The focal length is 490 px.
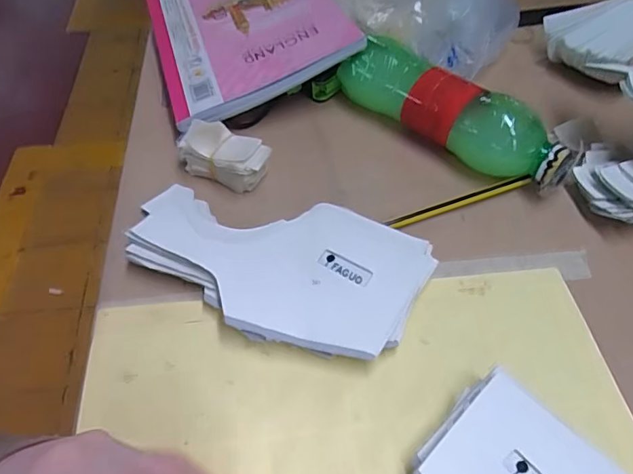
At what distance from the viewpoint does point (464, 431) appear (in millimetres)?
251

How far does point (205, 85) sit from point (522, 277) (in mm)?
296

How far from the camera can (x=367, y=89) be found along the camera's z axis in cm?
41.6

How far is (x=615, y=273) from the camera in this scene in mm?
339

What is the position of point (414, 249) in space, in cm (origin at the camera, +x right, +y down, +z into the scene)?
(6.2, 0.8, 31.0)

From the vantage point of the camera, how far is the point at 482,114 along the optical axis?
1.213 ft

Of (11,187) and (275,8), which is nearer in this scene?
(275,8)

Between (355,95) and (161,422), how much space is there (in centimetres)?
30.1

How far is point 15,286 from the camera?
3.929ft

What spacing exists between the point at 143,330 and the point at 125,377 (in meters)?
0.032

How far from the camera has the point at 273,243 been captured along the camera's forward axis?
33.0 centimetres

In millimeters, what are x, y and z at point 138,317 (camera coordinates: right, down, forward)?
(-118, 53, 323)

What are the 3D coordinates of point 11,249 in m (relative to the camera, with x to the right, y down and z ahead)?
(-0.788, 0.032, 1.262)

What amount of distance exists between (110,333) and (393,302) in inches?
7.19

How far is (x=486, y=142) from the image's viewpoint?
377 millimetres

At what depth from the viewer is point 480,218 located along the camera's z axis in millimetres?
372

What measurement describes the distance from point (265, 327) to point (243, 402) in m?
0.045

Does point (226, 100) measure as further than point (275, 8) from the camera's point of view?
No

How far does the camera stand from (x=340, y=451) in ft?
0.888

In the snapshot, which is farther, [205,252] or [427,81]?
[427,81]

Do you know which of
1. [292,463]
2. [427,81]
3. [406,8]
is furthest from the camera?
[406,8]

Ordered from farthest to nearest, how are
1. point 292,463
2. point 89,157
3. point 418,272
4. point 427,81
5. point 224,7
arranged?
point 89,157
point 224,7
point 427,81
point 418,272
point 292,463

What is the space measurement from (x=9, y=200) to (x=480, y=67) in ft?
4.265
